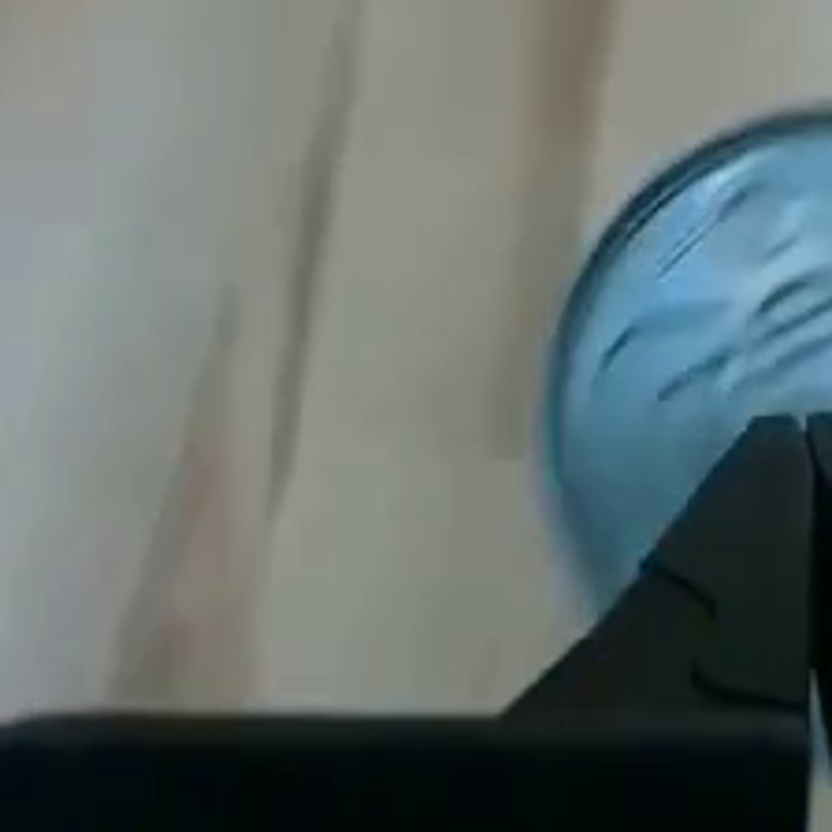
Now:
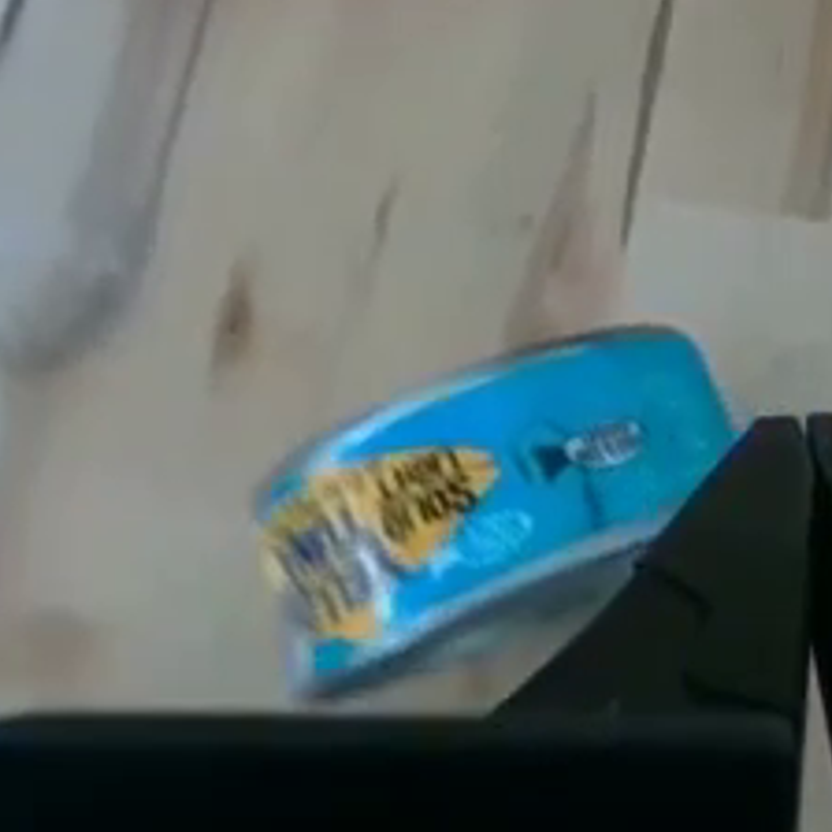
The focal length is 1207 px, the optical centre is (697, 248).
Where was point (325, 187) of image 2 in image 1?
out of view
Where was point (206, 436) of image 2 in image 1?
out of view
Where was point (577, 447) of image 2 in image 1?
out of view
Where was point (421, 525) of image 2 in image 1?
out of view
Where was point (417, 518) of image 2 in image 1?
out of view
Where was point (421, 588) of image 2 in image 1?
out of view
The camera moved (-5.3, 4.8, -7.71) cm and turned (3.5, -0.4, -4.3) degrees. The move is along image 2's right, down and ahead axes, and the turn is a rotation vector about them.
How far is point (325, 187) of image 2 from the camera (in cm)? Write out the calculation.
Same point in image 1: out of view, so can't triangulate
Depth ≈ 27.6 cm
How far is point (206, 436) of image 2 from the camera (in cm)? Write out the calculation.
Same point in image 1: out of view, so can't triangulate
Depth ≈ 26.3 cm
